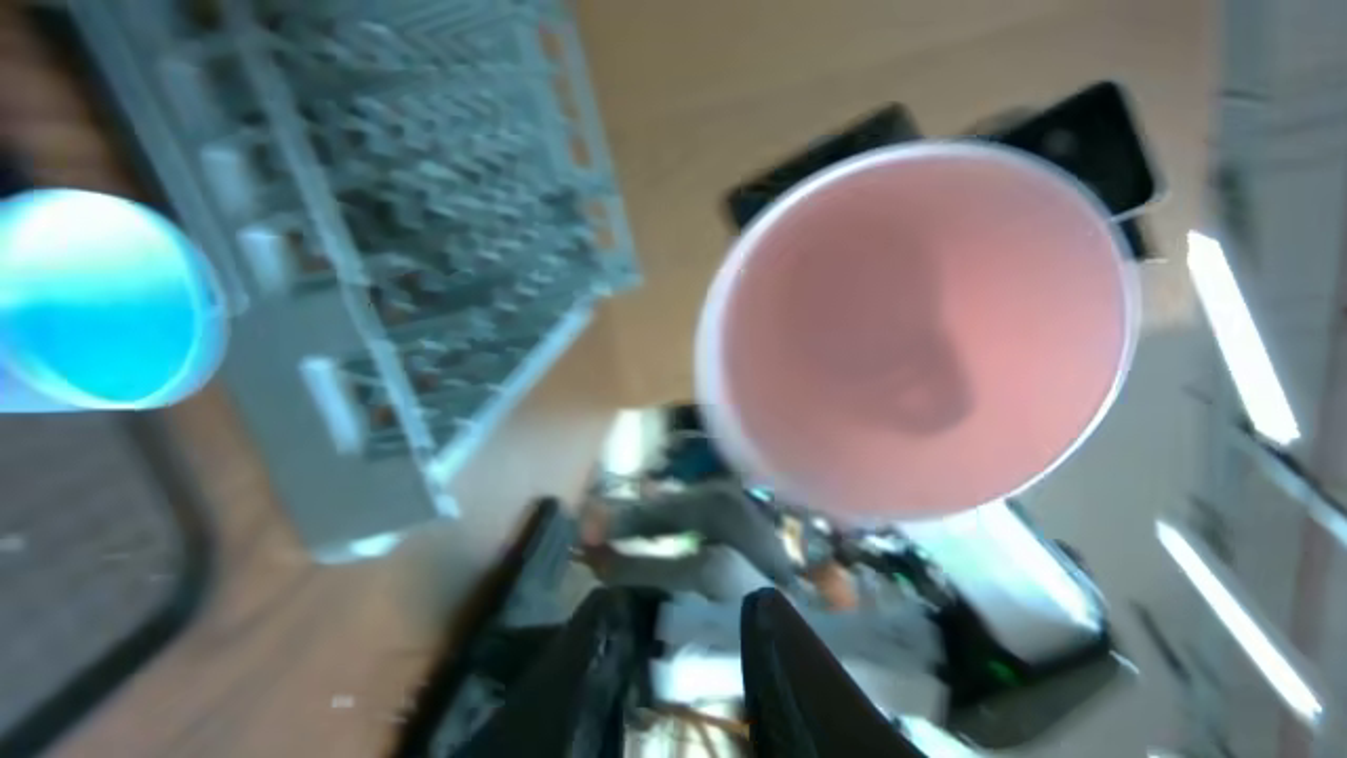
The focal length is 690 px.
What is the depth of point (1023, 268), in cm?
13.8
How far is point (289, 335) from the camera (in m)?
0.351
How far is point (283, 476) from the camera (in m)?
0.387
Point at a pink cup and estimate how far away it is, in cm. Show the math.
Position in the image: (845, 386)
Endpoints: (916, 144), (916, 516)
Apparent size = 516 - 144 = 372 px
Actual size ≈ 7.7 cm
Depth = focal length × actual size / apparent size = 690 × 7.7 / 372 = 14.3 cm
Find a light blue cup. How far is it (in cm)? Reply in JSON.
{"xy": [114, 327], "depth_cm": 25.7}
